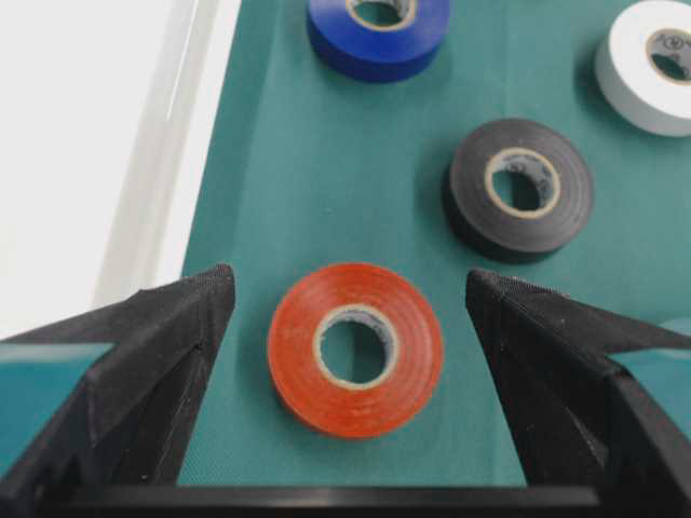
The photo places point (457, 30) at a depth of 37.3cm.
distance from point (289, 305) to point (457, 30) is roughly 18.8cm
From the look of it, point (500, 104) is 36.0cm from the camera.
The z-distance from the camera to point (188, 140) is 28.1cm.
